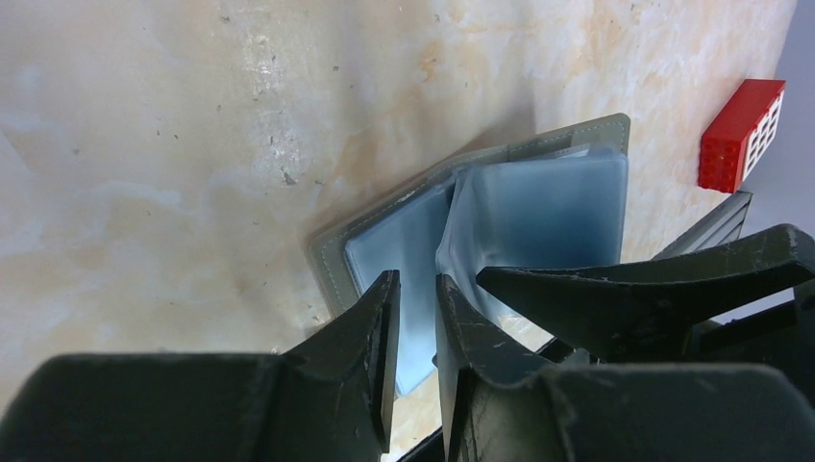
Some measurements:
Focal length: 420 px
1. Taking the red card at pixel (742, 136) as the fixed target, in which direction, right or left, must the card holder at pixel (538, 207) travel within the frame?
right
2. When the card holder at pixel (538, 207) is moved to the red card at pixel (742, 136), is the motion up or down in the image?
up
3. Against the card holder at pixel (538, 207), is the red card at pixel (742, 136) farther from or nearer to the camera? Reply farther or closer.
farther
